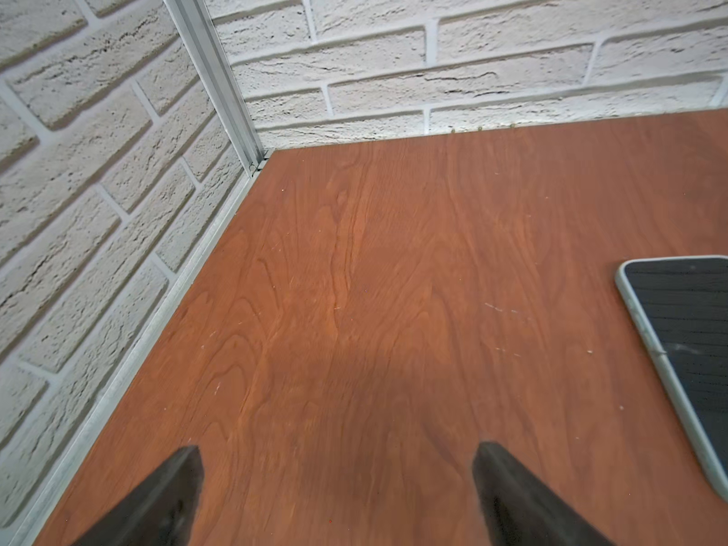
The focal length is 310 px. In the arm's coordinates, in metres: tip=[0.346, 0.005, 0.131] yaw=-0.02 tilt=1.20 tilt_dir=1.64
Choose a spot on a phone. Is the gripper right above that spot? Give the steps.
Phone: pixel (704, 310)
Going straight down, the gripper lands at: (382, 507)
Error right in the picture ~ 0.225 m
Error up in the picture ~ 0.097 m
Picture right, in the arm's axes = (cos(yaw), sin(yaw)) = (cos(-0.02), sin(-0.02)) = (1.000, -0.020)
Picture up, in the arm's axes = (-sin(yaw), cos(yaw)) = (0.020, 1.000)
Move = error right * picture right + error up * picture up = 0.225 * (1.000, -0.020) + 0.097 * (0.020, 1.000) = (0.227, 0.092) m
New position = tip + move = (0.346, 0.005) + (0.227, 0.092) = (0.573, 0.097) m
Length of the move = sqrt(0.227**2 + 0.092**2) = 0.245 m
Lined up (within 0.02 m)? 0.245 >= 0.02, so no
